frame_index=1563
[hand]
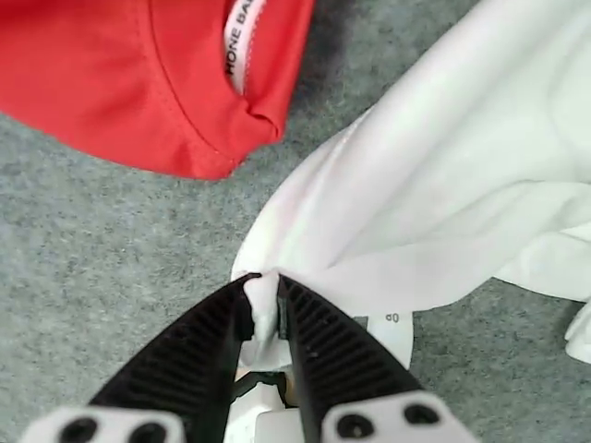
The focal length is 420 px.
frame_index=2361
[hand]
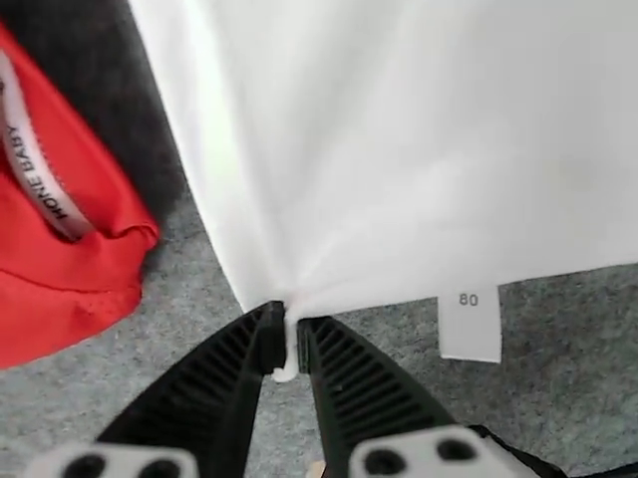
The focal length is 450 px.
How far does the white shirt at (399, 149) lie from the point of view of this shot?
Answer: roughly 12.6 centimeters
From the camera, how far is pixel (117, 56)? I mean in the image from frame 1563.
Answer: roughly 12.2 centimeters
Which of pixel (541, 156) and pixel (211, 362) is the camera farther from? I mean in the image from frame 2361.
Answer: pixel (541, 156)
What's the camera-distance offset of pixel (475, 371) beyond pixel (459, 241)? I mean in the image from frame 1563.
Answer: roughly 5.3 centimeters
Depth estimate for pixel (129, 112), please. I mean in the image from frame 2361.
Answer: roughly 12.5 centimeters
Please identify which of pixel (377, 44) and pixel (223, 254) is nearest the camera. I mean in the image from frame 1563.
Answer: pixel (377, 44)
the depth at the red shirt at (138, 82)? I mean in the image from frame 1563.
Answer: roughly 12.6 centimeters
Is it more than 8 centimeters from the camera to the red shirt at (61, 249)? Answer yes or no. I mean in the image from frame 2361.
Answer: yes
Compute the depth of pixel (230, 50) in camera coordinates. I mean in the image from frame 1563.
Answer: roughly 12.9 centimeters
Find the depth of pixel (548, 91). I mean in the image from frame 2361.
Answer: roughly 12.1 centimeters
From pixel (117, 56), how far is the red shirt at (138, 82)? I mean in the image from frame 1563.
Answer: roughly 0.9 centimeters
